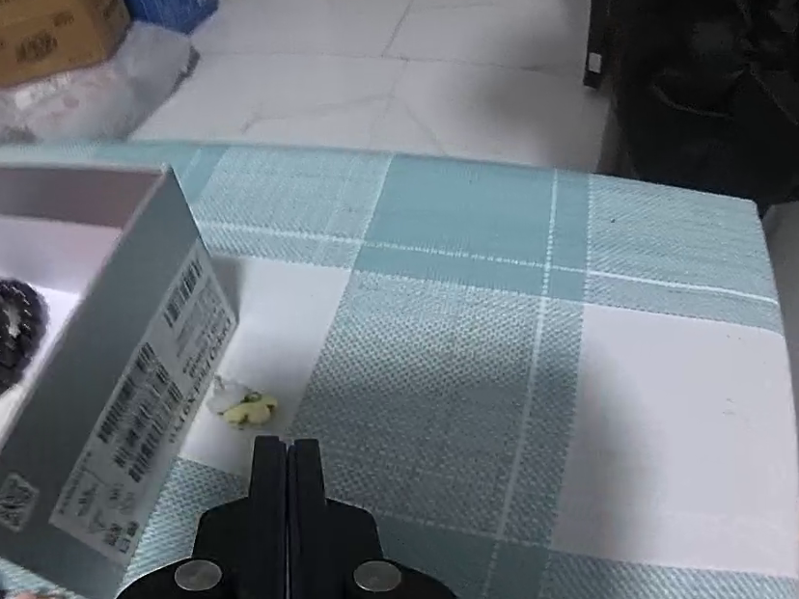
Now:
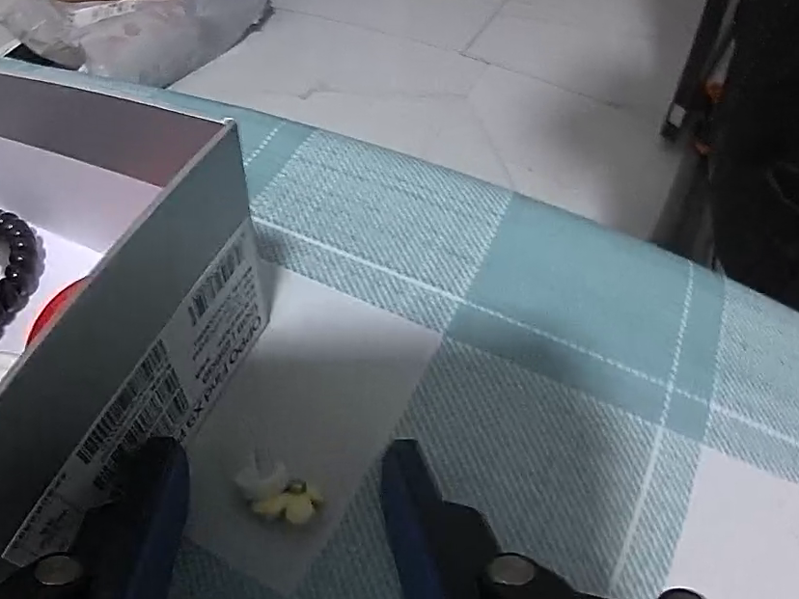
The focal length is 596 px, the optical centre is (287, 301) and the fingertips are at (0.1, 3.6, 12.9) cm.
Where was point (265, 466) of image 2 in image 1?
[228, 387]
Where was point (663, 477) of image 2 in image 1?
[552, 334]
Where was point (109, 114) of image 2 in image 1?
[69, 178]
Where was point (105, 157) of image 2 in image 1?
[74, 214]
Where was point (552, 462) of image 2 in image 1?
[453, 341]
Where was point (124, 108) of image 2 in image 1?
[78, 171]
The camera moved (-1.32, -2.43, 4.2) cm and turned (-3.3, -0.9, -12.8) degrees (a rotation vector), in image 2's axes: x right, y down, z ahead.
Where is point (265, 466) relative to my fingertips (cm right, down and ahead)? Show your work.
Same point in image 1: (228, 387)
Lens distortion: small
Without the rotation = (228, 387) rotated by (3.3, 0.9, 12.8) degrees = (224, 338)
Shift in y = 338 − 466 = -128 px
Pixels from centre = 338 − 301 = 37 px
Depth = (focal length × move down − pixels from centre × move ahead) ÷ shift = (596 × (-2.43) − 37 × 4.2) ÷ (-128) = (-1448.28 − 155.4) ÷ (-128) = -1603.68 ÷ (-128) = 12.5 cm
Right of the camera = (x − centre x) × depth ÷ focal length = (265 − 287) × 12.5 ÷ 596 = -0.5 cm
Down from the camera = (y − centre y) × depth ÷ focal length = (466 − 301) × 12.5 ÷ 596 = 3.5 cm
From the fingertips = (right, down, depth) − fingertips = (-0.5, 3.5, 12.5) − (0.1, 3.6, 12.9) = (-0.6, -0.1, -0.4) cm
Between the fingers? yes
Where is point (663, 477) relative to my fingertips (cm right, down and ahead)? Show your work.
Same point in image 1: (552, 334)
Lens distortion: too large to triangulate
Estimated depth ≈ 11.5 cm
Right of the camera ≈ 8.8 cm
Down from the camera ≈ 4.1 cm
From the fingertips = (right, down, depth) − fingertips = (8.8, 4.1, 11.5) − (0.1, 3.6, 12.9) = (8.7, 0.5, -1.4) cm
Between the fingers? no
